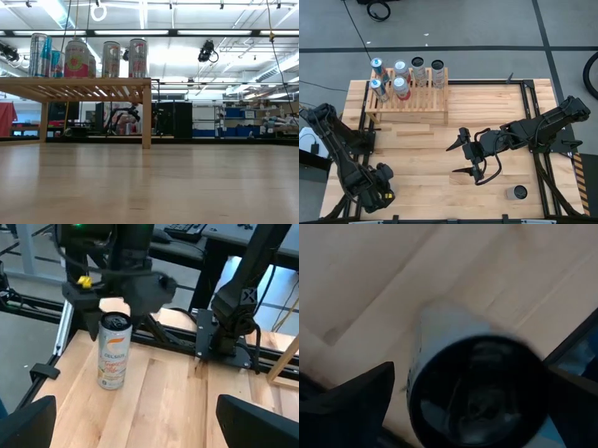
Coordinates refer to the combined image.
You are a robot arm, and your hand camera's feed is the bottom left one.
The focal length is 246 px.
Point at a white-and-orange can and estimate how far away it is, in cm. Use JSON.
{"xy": [112, 353], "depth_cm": 43.2}
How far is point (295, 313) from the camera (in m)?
2.376
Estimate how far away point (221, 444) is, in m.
0.439
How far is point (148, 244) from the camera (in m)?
0.334
